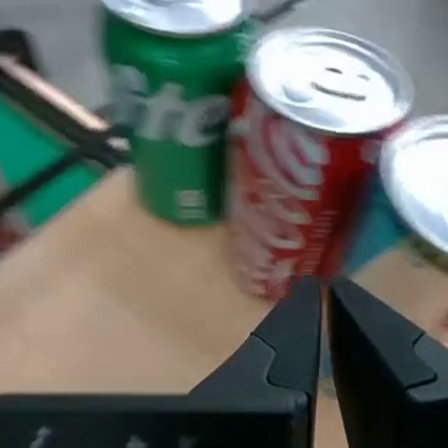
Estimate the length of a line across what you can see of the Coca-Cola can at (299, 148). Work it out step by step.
Actual size ≈ 12.3 cm
Edges: (240, 283), (350, 35)
Apparent size = sqrt((350 - 240)^2 + (283 - 35)^2) = 271 px
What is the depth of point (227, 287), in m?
0.24
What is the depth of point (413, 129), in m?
0.13
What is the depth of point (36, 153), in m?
0.45
